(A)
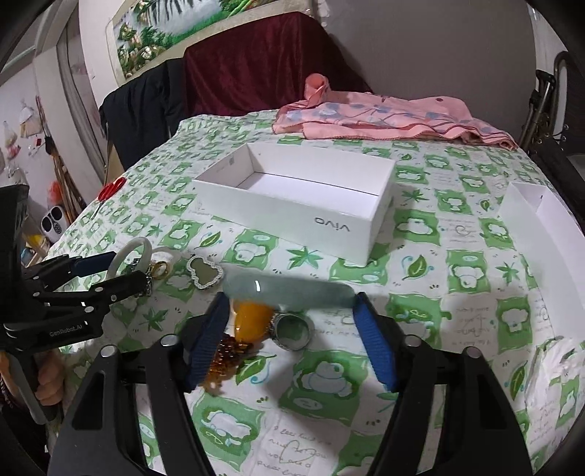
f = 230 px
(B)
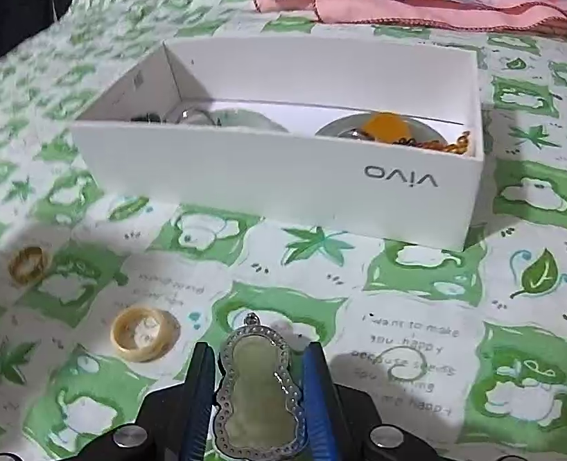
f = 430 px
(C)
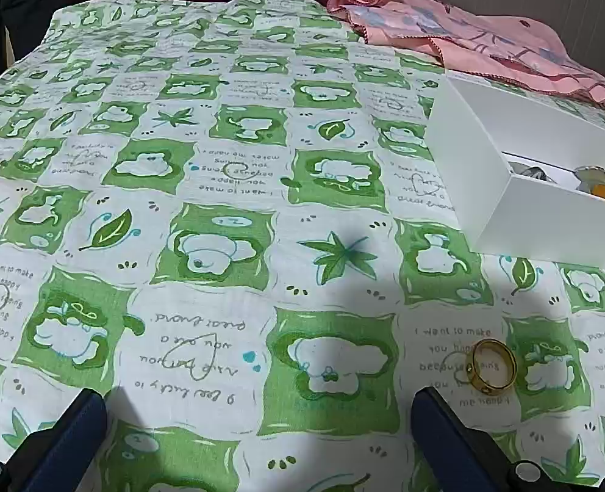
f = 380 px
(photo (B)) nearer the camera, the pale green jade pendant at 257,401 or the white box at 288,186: pale green jade pendant
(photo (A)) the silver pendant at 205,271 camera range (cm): 18
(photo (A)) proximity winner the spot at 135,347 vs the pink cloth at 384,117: spot at 135,347
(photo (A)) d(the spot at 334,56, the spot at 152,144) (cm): 79
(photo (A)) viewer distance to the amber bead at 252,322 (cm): 13
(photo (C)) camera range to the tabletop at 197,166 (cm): 18
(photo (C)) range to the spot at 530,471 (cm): 6
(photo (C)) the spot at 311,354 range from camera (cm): 12
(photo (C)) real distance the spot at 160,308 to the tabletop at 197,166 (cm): 8
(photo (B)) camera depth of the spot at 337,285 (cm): 15
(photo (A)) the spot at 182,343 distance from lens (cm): 7
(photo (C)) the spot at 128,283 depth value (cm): 13
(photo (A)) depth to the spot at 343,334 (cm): 13
